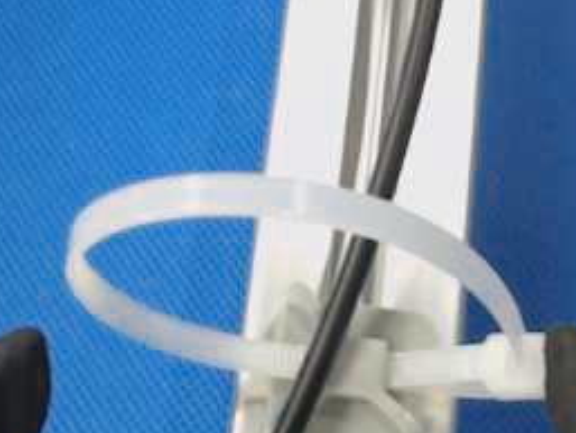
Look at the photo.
When pixel (471, 384) and pixel (366, 50) are compared by camera distance, the farther is pixel (366, 50).
In this image, the depth of pixel (447, 120) is roughly 21.3 cm.
The vector from pixel (346, 151) to pixel (447, 120) has a length of 1.7 cm.
